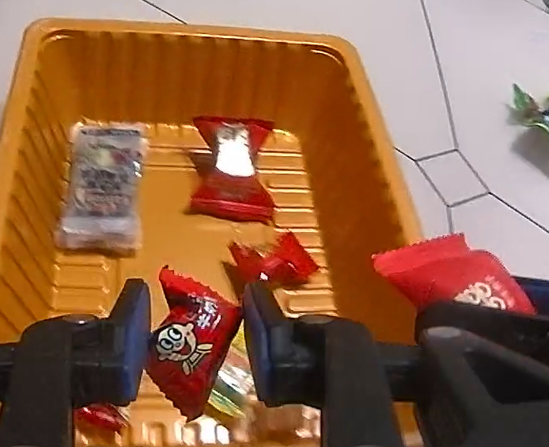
**Question:** Please determine how far apart the point at <414, 173> and the point at <88, 116> are. In centimeters, please.
**Answer:** Around 23.5 centimetres

**Question:** Please determine how far apart the point at <142, 401> and the point at <113, 179> are. In centimeters, please.
**Answer:** Around 12.8 centimetres

**Question:** Please determine how far apart the point at <233, 286> and the point at <209, 135> are. In centimeters, please.
**Answer:** Around 9.5 centimetres

**Question:** Depth order question: does the point at <414, 173> come after the point at <142, 401> going away from the camera?
**Answer:** Yes

**Question:** From this vantage point, how far off is the point at <209, 135> in centimeters?
**Answer:** Around 35.9 centimetres

**Question:** the point at <354, 71> further than 17 centimetres from cam
**Answer:** Yes

**Question:** Camera-to-point at <113, 179> range in centimeters?
**Answer:** Around 32.9 centimetres

**Question:** Let me know the depth of the point at <233, 286>. In centimeters, please.
**Answer:** Around 33.1 centimetres

